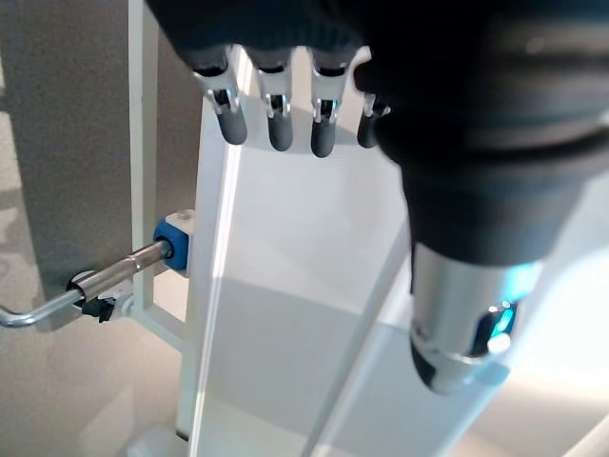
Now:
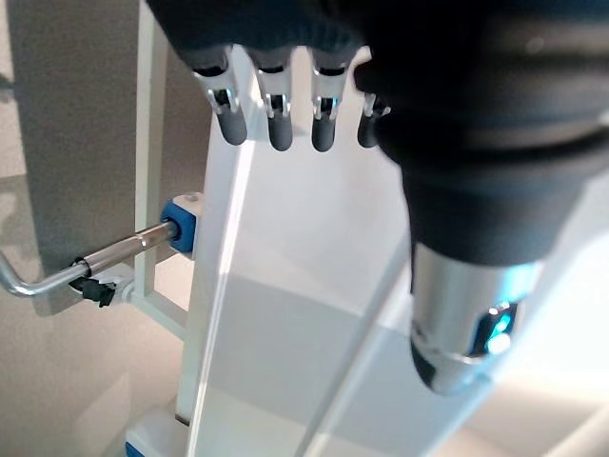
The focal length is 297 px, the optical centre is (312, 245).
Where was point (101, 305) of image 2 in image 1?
[101, 320]
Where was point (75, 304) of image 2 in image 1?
[75, 319]
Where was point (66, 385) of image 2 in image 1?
[68, 400]
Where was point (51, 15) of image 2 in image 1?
[43, 37]
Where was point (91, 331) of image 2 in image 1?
[92, 346]
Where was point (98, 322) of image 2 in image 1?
[98, 336]
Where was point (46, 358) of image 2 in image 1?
[47, 374]
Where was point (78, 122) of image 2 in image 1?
[73, 140]
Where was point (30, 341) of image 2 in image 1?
[31, 358]
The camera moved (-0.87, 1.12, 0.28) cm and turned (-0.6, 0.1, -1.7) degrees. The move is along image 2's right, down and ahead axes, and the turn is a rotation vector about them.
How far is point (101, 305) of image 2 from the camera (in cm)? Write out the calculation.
In image 1: (101, 320)
Lens distortion: small
With the camera's turn undone = (101, 320) rotated by (0.6, -0.1, 1.7) degrees = (99, 311)
Parallax in y = 311 - 305 = 6 px, too small to triangulate
Depth by eye ≈ 55.0 cm
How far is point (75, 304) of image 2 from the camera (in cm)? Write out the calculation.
In image 1: (75, 319)
Lens distortion: small
With the camera's turn undone = (75, 319) rotated by (0.6, -0.1, 1.7) degrees = (73, 309)
Parallax in y = 309 - 304 = 5 px, too small to triangulate
Depth by eye ≈ 62.5 cm
